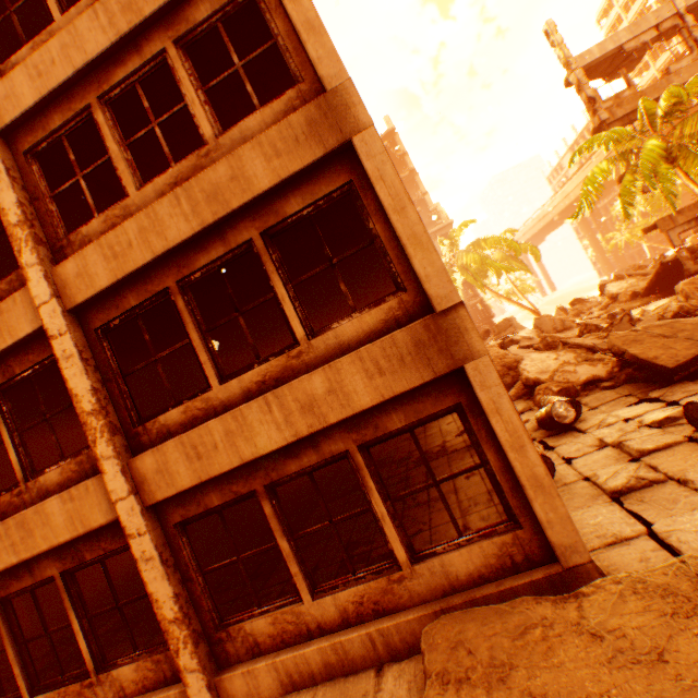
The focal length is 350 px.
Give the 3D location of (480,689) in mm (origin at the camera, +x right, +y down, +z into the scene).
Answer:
(1050, 2724, 2789)

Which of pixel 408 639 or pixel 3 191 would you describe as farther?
pixel 3 191

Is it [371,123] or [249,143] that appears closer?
[371,123]

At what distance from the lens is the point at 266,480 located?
4.57 meters

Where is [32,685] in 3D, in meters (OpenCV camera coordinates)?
(-4.93, 5.23, 5.43)

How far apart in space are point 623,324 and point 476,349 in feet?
35.5

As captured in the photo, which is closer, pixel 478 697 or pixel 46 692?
pixel 478 697

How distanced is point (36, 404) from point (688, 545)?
1273cm

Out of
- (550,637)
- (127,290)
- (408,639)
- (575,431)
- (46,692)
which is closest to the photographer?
(550,637)

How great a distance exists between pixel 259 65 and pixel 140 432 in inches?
261

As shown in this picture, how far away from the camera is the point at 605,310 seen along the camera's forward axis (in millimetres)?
21297

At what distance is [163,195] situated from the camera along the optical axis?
4859 millimetres

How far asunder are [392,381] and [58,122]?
6.23m

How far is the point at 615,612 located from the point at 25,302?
7.93m

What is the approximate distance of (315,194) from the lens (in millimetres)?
4422

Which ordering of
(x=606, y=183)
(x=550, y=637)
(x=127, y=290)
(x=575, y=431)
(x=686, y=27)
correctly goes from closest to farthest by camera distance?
(x=550, y=637), (x=127, y=290), (x=575, y=431), (x=686, y=27), (x=606, y=183)

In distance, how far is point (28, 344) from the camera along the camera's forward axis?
210 inches

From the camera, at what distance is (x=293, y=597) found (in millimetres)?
4586

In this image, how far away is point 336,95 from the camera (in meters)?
4.23

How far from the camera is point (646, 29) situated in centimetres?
1695

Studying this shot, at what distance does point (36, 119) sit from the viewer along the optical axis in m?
5.29

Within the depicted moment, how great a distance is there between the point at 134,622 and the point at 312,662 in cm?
569

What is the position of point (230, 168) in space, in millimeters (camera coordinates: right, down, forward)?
(-1528, -2331, 4508)
